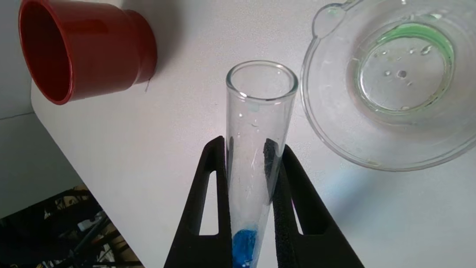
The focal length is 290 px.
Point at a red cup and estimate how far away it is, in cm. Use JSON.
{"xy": [87, 41], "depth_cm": 21.5}
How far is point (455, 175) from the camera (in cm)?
16.5
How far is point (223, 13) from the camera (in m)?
0.225
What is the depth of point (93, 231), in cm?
133.1
